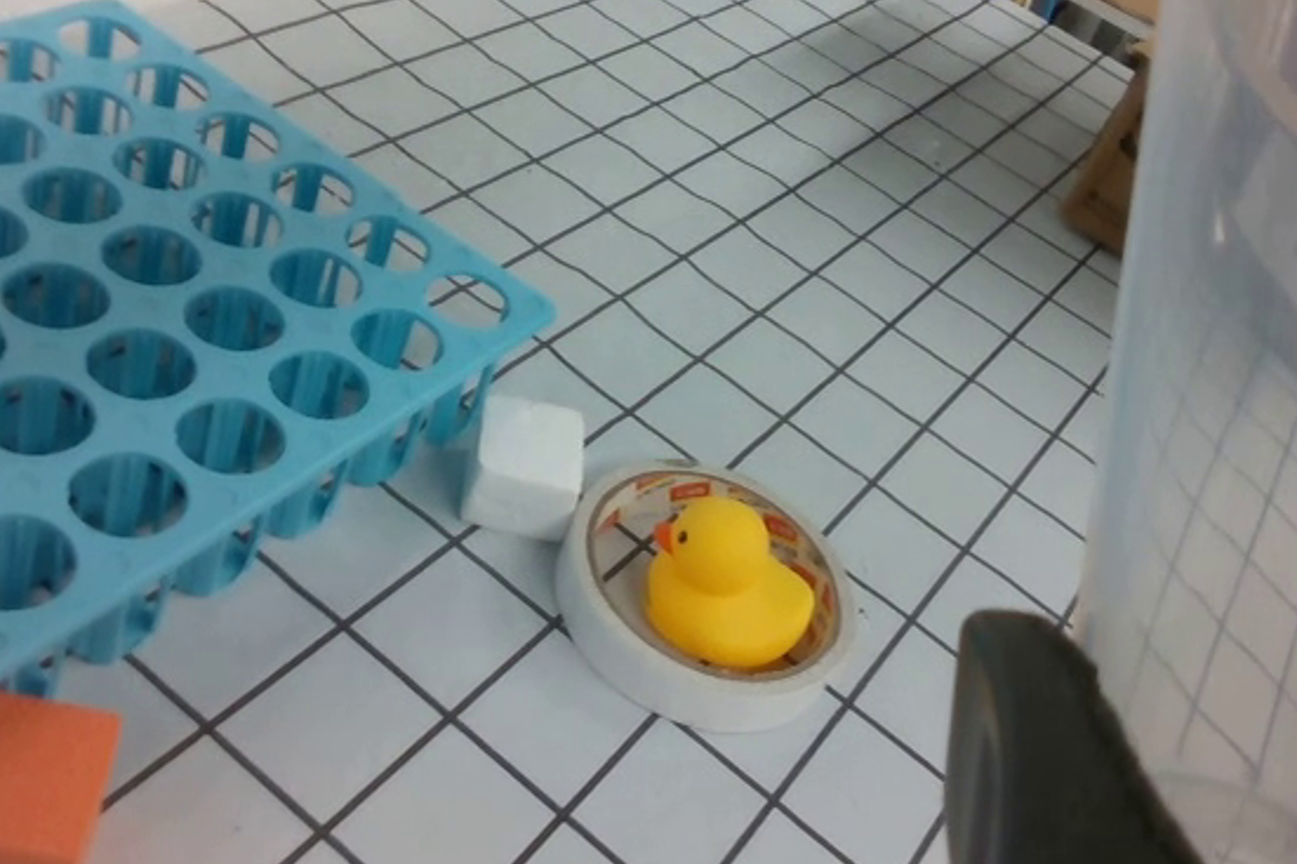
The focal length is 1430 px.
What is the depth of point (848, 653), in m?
0.425
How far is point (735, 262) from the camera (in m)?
0.611
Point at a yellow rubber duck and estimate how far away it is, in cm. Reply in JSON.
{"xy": [726, 603], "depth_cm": 42.0}
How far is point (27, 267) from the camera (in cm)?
39.8
